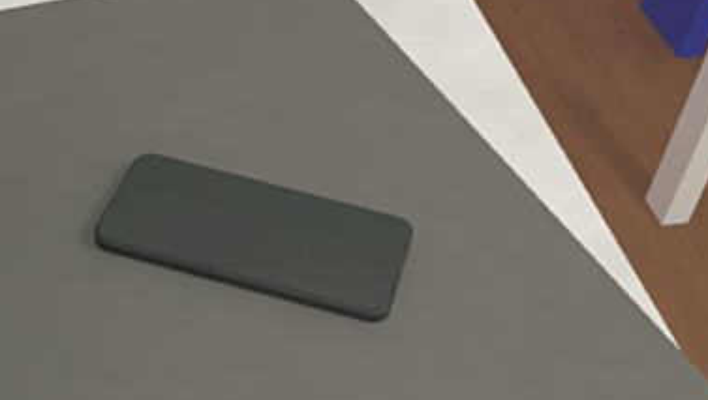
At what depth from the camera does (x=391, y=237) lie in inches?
22.16

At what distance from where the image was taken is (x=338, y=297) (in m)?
0.529

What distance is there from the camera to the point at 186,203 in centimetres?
56.1

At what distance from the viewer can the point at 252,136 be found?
61.7 cm
